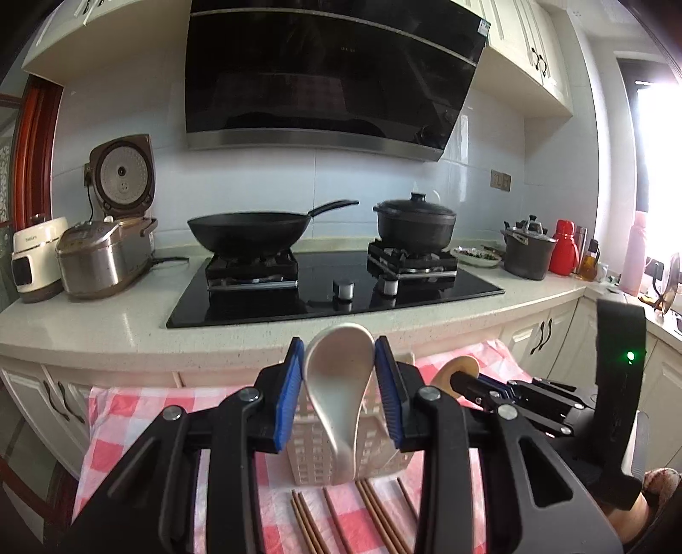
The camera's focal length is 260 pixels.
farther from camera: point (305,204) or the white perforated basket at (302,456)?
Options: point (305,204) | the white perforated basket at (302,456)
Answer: point (305,204)
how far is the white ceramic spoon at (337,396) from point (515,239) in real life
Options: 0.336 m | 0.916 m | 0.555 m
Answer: 0.916 m
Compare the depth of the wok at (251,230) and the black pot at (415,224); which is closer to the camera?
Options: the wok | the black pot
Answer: the wok
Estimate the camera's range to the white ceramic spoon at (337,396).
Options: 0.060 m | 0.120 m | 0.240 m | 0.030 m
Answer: 0.120 m
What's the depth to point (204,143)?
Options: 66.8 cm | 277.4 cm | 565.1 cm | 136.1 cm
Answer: 66.8 cm
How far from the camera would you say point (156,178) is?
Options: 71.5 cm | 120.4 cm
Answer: 71.5 cm
